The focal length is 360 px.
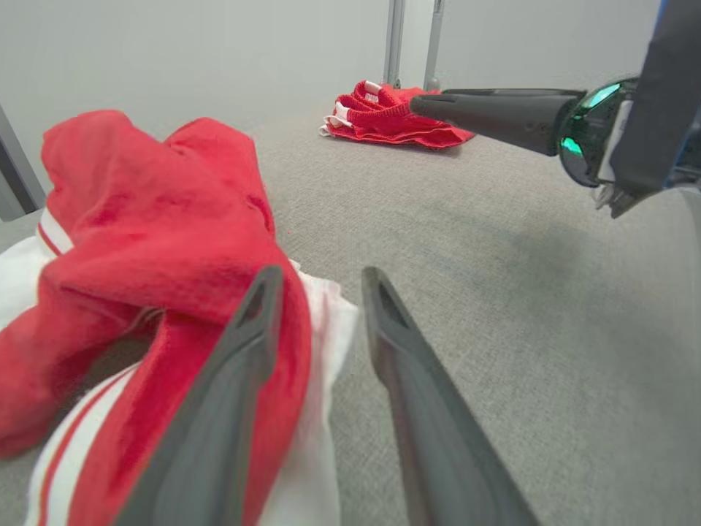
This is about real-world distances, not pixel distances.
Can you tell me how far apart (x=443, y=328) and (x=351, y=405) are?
6.6 cm

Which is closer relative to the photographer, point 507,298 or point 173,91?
point 507,298

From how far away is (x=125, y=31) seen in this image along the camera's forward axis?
518 mm

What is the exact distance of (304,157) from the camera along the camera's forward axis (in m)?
0.336

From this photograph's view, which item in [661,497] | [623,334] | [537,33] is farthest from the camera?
[537,33]

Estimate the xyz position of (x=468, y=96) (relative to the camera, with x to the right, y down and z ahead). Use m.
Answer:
(0.059, -0.083, 0.178)

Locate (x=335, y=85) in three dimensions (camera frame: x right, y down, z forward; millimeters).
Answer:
(-40, -469, 923)

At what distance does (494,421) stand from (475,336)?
44 mm

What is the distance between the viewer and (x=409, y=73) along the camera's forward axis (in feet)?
3.331

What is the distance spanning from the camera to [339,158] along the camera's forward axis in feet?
1.103

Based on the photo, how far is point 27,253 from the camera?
0.187 metres

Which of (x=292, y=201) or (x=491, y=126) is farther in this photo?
(x=292, y=201)

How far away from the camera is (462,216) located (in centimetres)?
27.4

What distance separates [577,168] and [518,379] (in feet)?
0.327

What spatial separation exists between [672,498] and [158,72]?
76.4 centimetres

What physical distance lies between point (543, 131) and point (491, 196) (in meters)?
0.151

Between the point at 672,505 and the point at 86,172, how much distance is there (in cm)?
29.6

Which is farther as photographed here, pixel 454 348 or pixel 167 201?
pixel 454 348

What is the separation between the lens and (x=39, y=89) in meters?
0.468

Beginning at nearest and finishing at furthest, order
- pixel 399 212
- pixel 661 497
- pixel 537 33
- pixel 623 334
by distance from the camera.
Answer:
pixel 661 497 → pixel 623 334 → pixel 399 212 → pixel 537 33

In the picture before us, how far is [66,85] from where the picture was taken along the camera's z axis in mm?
491

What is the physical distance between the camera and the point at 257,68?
0.731 meters

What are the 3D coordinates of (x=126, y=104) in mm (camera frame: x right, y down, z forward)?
(-375, -265, 565)
